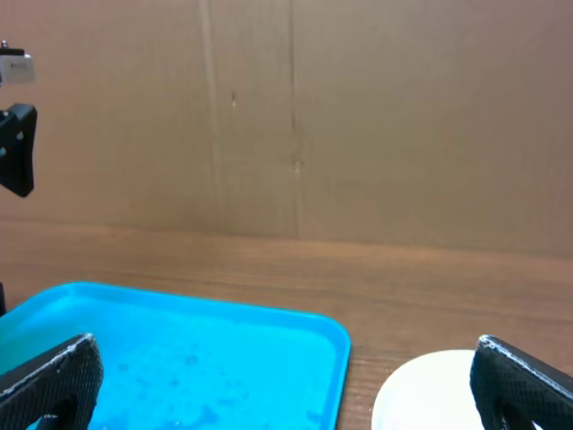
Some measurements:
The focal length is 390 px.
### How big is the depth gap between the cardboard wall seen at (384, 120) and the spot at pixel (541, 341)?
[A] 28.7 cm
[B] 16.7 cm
[B]

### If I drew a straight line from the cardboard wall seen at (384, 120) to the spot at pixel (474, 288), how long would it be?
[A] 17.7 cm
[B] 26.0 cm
[B]

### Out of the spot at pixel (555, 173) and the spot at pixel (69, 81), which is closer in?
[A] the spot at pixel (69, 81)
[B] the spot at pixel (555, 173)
[B]

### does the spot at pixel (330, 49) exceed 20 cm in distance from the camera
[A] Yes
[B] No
[A]

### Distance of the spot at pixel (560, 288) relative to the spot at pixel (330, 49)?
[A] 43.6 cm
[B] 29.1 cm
[A]

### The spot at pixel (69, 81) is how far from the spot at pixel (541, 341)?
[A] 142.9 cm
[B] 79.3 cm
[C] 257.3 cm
[B]

